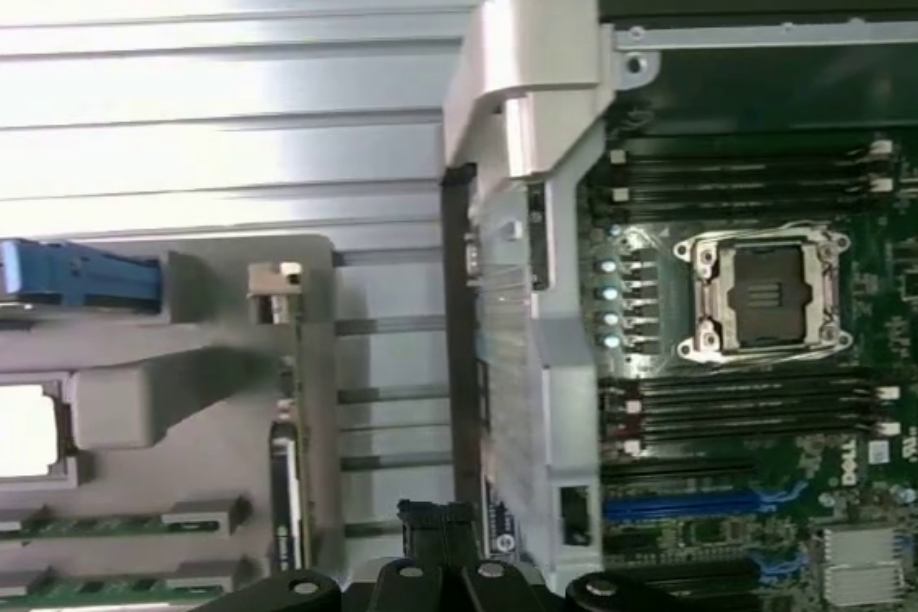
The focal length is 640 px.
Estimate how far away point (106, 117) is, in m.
0.36
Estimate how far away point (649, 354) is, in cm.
36.0
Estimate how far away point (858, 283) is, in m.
0.36
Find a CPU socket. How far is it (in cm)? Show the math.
Location: (764, 283)
Opposite edges: (694, 296), (837, 292)
Apparent span = √((837 − 694)² + (296 − 292)²) = 143 px
True span ≈ 8.4 cm
Distance = focal length × true span / apparent span = 640 × 8.4 / 143 = 37.6 cm
